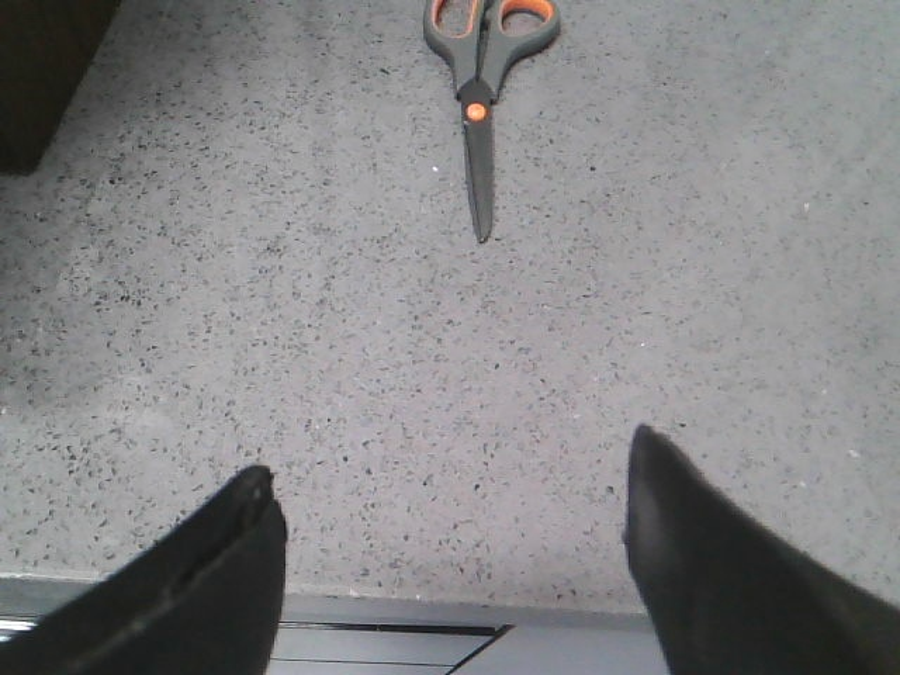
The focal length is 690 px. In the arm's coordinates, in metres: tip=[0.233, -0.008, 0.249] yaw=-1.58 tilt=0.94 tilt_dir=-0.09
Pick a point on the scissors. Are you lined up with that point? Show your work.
Scissors: at (480, 55)
Spot straight below the gripper: (422, 647)
Offset right in the picture ≈ 0.031 m
Offset up in the picture ≈ 0.304 m
Picture right, in the arm's axes = (cos(yaw), sin(yaw)) = (cos(-1.58), sin(-1.58)) = (-0.009, -1.000)
Picture up, in the arm's axes = (-sin(yaw), cos(yaw)) = (1.000, -0.009)
Move = offset right × picture right + offset up × picture up = 0.031 × (-0.009, -1.000) + 0.304 × (1.000, -0.009) = (0.304, -0.034) m
New position = tip + move = (0.233, -0.008) + (0.304, -0.034) = (0.537, -0.042) m
Length of the move = √(0.304² + (-0.034)²) = 0.306 m
Lined up (within 0.02 m)? 0.306 ≥ 0.02, so no
